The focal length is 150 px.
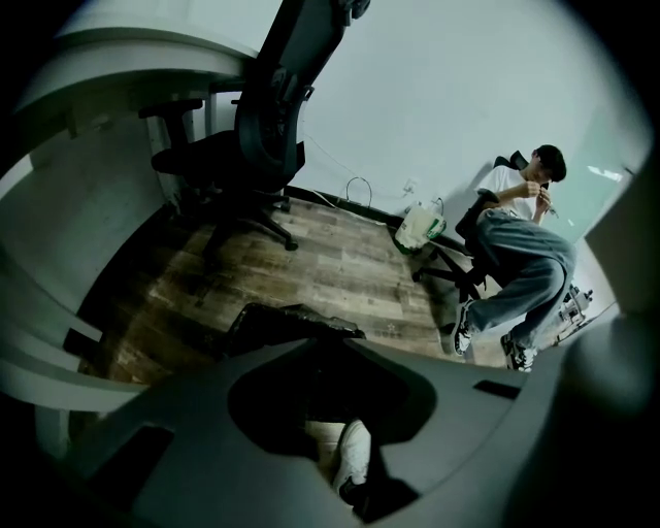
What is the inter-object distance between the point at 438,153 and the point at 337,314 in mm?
1184

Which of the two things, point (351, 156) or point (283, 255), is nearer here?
point (283, 255)

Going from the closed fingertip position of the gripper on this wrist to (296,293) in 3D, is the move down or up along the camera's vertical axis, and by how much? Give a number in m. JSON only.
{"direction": "down", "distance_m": 0.078}

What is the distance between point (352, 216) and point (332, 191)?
0.246 m

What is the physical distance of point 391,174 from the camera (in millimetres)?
954

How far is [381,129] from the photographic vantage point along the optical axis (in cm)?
74.4

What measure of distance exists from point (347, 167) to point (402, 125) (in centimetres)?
44.6

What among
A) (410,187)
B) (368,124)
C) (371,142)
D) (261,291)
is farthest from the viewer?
(410,187)

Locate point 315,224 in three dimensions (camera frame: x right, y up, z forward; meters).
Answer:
(-0.100, 0.259, 1.003)

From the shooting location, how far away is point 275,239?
83.5 centimetres

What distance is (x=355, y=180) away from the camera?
1.020 meters

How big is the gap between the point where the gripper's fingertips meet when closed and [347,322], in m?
0.241

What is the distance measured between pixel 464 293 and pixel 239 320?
3.785 ft

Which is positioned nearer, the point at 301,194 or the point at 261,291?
the point at 261,291

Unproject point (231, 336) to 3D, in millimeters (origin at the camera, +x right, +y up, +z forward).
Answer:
(-187, -139, 251)

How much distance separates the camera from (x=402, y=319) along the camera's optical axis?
72.1 centimetres

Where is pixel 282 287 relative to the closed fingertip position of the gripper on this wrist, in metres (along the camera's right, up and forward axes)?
(-0.222, -0.052, 0.561)

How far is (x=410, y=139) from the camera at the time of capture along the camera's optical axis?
29.90 inches

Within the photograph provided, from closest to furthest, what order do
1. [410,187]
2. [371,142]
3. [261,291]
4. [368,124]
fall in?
1. [261,291]
2. [368,124]
3. [371,142]
4. [410,187]

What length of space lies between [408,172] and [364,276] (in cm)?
79.3

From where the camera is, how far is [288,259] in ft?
2.537

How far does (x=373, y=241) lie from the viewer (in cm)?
105.1

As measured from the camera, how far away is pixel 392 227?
125.7cm

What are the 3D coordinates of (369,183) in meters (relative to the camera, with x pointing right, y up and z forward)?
(0.280, 0.574, 1.019)

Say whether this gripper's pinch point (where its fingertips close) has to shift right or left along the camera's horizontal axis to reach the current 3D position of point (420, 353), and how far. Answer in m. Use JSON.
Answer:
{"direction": "right", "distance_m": 0.420}

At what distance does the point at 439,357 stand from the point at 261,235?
1151mm
